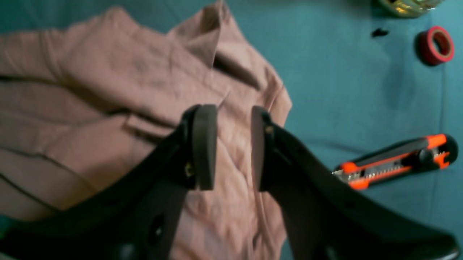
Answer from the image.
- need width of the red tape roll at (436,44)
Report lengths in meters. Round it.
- 0.04m
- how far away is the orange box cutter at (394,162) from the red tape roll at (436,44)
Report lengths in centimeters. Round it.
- 17cm
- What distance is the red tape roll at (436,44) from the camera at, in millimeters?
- 250mm
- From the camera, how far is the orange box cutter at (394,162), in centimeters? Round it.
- 23cm
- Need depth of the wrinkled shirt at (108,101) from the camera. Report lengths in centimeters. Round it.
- 20cm
